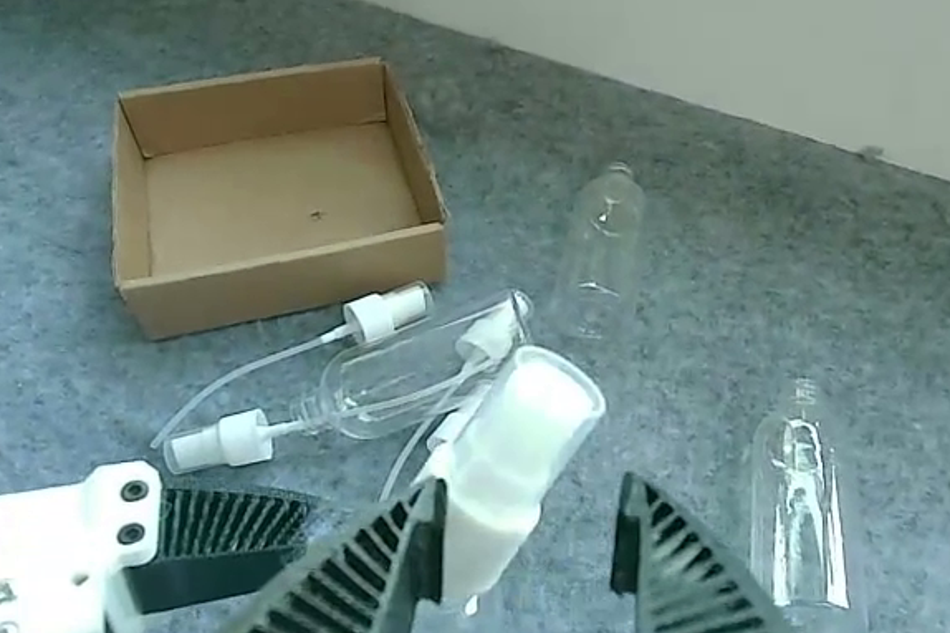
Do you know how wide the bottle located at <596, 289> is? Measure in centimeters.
Somewhere near 3.9 cm.
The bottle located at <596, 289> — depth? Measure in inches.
15.6 in from the camera.
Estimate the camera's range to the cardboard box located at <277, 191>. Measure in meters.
Roughly 0.428 m from the viewpoint.
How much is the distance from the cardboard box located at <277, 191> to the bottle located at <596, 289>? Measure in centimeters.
Roughly 19.1 cm.
